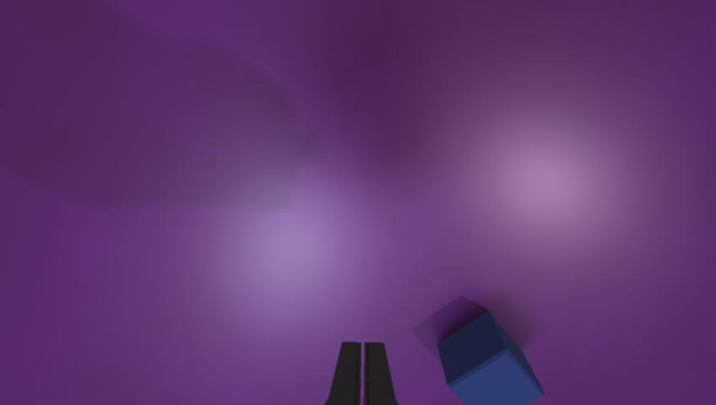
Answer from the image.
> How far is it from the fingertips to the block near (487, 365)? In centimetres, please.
7.9
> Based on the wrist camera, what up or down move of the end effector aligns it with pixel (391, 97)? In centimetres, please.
6.4 up
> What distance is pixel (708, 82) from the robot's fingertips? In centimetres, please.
16.9
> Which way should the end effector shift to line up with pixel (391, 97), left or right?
right
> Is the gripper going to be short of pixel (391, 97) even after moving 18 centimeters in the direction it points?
no
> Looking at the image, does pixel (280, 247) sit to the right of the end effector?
no
